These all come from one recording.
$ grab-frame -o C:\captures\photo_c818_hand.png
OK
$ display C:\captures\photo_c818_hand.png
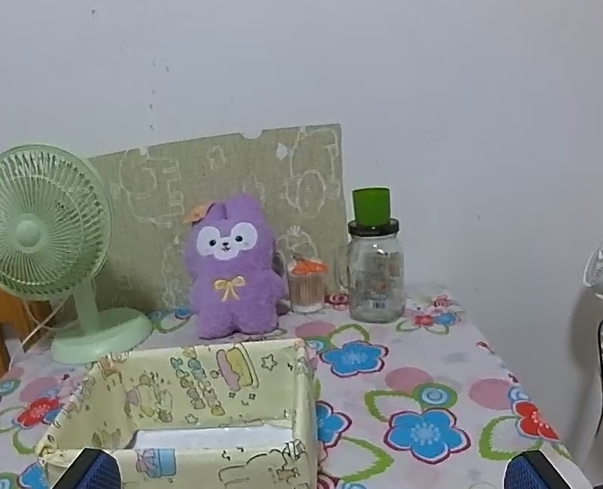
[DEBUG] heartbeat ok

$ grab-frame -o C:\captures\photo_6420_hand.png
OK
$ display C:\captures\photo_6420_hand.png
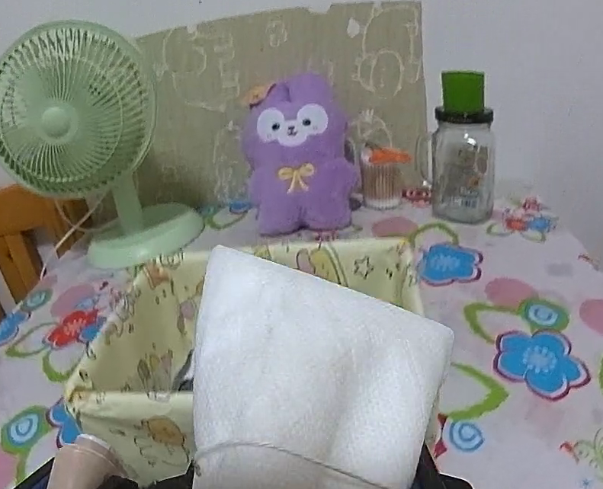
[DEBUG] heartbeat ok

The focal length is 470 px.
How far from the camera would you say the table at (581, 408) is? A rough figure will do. Looks like 279 mm.
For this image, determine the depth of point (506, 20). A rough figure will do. Maybe 575 mm.
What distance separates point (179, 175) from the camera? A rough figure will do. It's roughly 722 mm from the lens.
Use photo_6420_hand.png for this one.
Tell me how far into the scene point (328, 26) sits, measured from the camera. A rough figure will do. 609 mm.
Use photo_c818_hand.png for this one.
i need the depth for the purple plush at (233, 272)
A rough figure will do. It's about 663 mm away.
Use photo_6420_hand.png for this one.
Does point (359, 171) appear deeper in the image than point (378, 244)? yes
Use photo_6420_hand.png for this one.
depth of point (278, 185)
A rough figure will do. Approximately 574 mm.
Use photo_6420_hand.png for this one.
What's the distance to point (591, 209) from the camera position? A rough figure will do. Its depth is about 681 mm.
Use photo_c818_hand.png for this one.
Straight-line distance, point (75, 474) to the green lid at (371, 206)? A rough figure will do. approx 573 mm
